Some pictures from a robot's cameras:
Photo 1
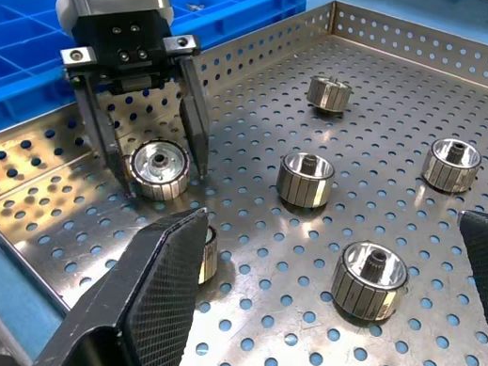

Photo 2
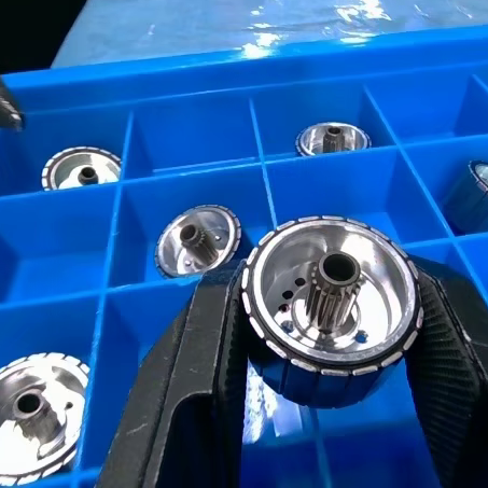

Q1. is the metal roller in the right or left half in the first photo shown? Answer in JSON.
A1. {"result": "right"}

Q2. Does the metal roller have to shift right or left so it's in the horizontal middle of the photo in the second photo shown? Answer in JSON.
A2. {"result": "left"}

